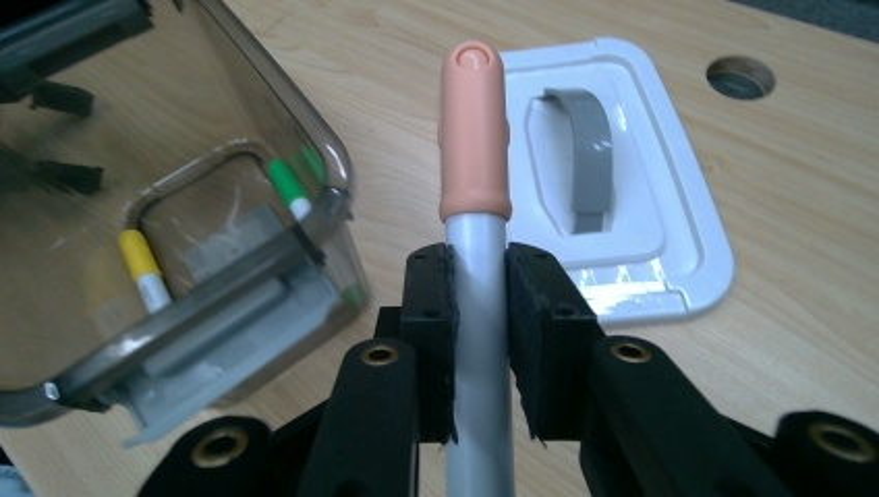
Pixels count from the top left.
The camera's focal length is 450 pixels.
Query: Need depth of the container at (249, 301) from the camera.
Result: 17.4 centimetres
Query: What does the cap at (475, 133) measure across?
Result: 1.8 centimetres
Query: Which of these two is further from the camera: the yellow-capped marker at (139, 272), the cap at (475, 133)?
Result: The yellow-capped marker
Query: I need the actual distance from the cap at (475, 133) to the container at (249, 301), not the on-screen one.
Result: 11.4 centimetres
